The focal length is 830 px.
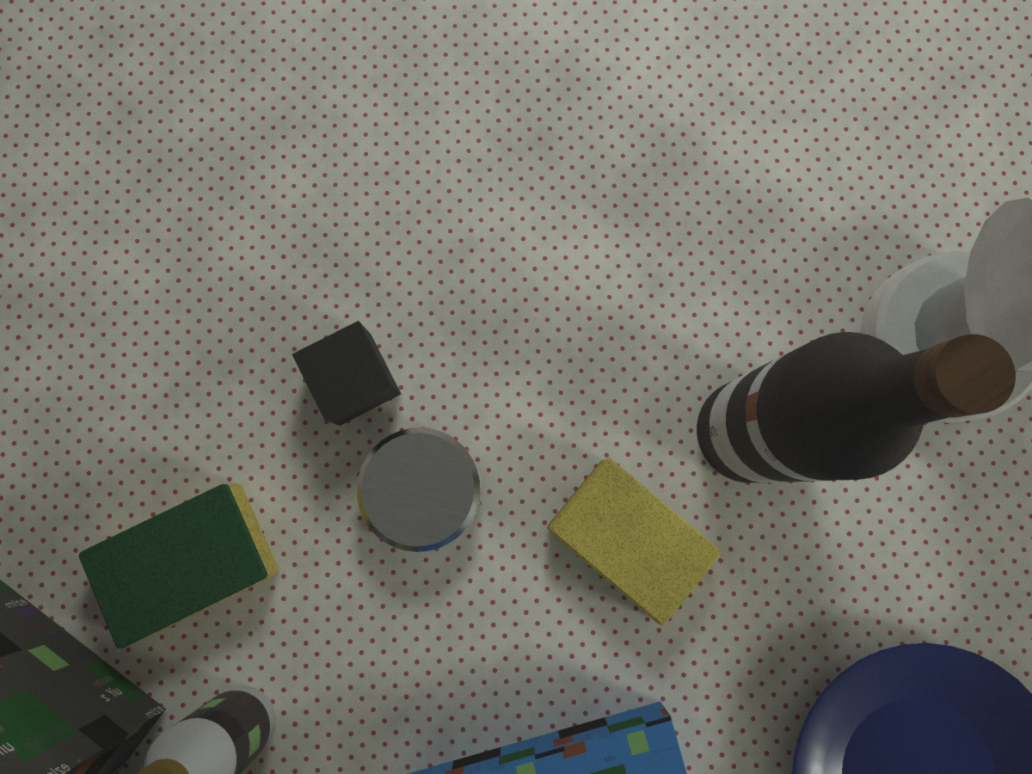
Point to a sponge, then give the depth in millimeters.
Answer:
[634,540], 565 millimeters

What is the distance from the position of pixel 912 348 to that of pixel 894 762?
28.8cm

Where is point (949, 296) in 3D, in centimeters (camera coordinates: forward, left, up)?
(54.7, -28.5, 6.0)

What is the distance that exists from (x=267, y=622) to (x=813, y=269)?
1.562 ft

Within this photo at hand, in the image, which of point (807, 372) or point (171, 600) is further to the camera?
point (171, 600)

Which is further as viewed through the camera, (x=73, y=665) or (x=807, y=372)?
(x=73, y=665)

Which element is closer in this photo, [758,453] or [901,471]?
[758,453]

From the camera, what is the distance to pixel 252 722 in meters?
0.538

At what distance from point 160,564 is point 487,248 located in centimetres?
31.9

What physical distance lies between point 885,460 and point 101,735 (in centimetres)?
47.5

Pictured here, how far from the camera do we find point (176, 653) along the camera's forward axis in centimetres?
58.8

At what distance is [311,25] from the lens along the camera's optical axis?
647 mm

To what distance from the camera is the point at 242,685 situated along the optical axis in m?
0.584

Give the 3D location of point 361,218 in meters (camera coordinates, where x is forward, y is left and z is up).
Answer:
(0.628, 0.116, 0.127)

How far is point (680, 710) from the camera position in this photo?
0.585m

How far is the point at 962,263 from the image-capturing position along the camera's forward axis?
0.590 meters

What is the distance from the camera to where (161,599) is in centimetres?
55.8

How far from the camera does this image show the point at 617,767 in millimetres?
542
